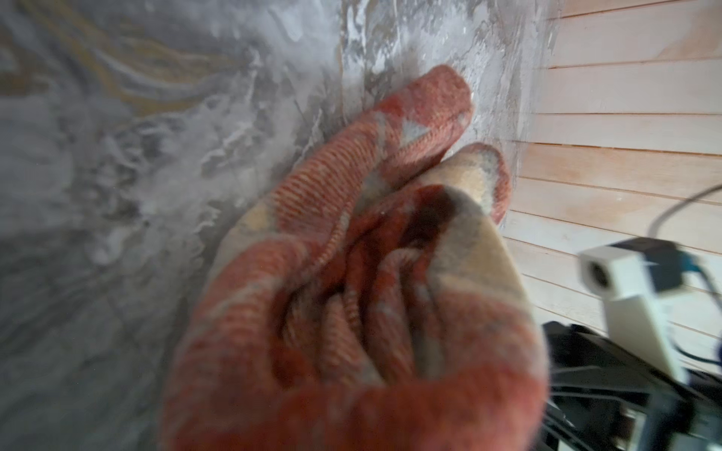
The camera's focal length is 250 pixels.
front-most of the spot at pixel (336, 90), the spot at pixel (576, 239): the spot at pixel (336, 90)
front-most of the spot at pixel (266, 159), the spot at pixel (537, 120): the spot at pixel (266, 159)
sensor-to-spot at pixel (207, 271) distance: 64 mm
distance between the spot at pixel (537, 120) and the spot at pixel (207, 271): 597 mm
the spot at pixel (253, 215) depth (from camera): 67 mm
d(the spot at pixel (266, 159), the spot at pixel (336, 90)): 33 mm
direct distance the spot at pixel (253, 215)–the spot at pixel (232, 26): 40 mm
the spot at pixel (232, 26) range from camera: 54 mm
